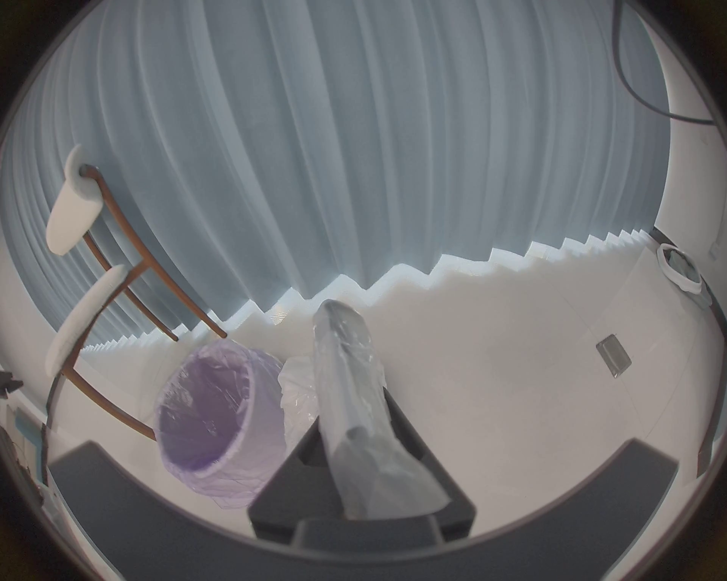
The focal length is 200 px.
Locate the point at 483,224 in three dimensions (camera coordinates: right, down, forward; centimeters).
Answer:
(36.5, -19.8, 52.1)

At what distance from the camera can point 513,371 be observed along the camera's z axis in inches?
14.08

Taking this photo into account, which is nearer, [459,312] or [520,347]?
[520,347]

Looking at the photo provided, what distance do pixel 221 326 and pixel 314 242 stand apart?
1.710ft

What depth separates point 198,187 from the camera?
0.36m

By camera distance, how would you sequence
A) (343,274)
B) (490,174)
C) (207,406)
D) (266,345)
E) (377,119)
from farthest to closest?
(343,274) → (266,345) → (490,174) → (377,119) → (207,406)

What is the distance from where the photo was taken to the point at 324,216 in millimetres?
532

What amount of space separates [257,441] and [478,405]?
0.40m

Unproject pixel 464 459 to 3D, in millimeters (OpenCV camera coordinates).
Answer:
(191, 318, 271)

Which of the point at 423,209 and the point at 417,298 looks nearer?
the point at 423,209

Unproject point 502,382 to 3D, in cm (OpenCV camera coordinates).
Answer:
(30.6, 20.3, 35.0)

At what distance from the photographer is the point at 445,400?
14.27 inches

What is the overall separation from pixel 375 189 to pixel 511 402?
1.907ft

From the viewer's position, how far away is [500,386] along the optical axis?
34.6cm

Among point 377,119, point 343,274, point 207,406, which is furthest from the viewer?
point 343,274

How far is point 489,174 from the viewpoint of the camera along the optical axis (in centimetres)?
42.2

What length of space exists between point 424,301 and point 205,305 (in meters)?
0.84

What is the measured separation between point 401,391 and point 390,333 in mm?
158

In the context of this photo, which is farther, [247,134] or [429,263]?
[429,263]

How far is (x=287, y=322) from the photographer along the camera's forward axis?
0.63 meters

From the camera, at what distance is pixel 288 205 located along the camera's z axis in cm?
45.3

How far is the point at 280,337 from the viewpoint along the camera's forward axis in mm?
588

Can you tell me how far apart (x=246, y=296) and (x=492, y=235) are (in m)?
0.91
